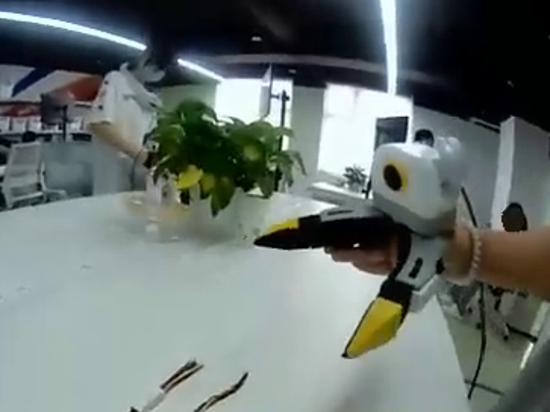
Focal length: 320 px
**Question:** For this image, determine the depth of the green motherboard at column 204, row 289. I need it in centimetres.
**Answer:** Not in frame

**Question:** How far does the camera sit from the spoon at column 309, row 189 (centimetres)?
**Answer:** No spoon in this image

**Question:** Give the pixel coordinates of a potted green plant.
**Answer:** column 220, row 159

